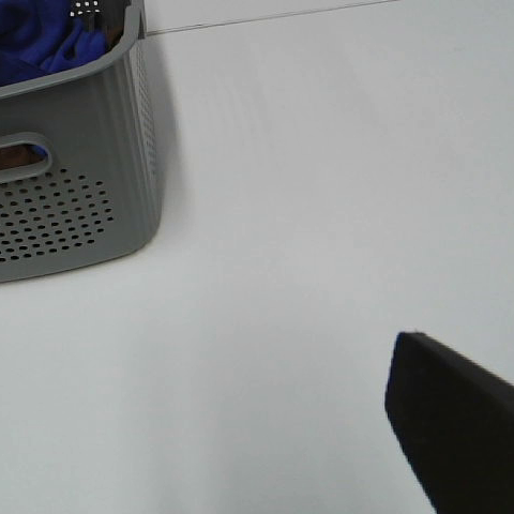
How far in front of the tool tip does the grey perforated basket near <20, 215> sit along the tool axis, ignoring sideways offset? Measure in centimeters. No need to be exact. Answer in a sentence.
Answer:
For the fingertips to be even with the grey perforated basket near <20, 215>, the arm must advance 27 cm.
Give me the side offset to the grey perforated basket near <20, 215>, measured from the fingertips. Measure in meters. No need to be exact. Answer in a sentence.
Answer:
Centering the tool tip on the grey perforated basket near <20, 215> calls for a sideways translation of 0.11 m left.
